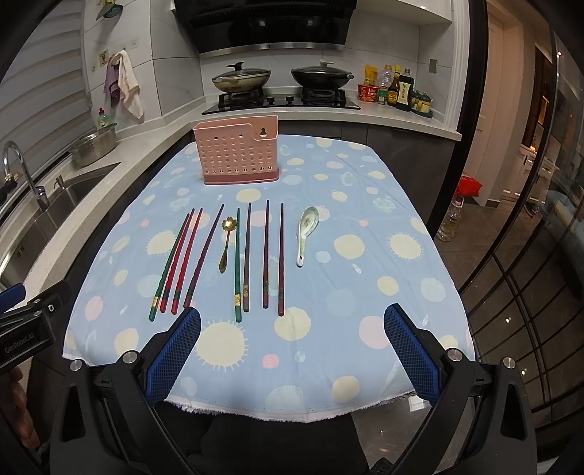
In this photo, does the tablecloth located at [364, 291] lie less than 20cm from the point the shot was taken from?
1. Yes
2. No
2
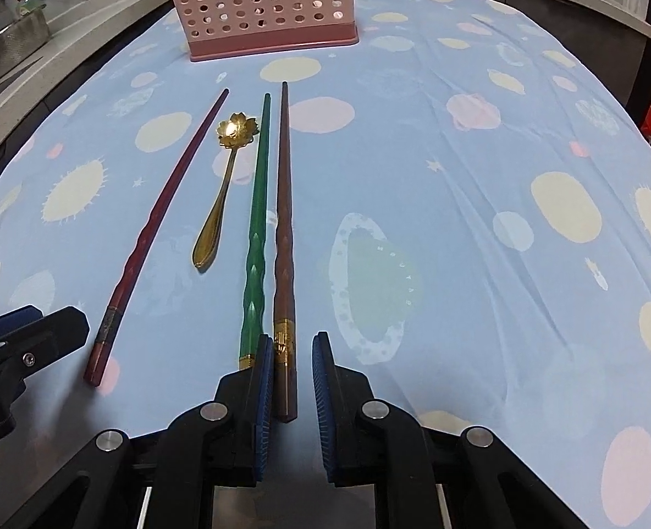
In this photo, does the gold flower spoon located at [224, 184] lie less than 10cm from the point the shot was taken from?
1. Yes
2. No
2
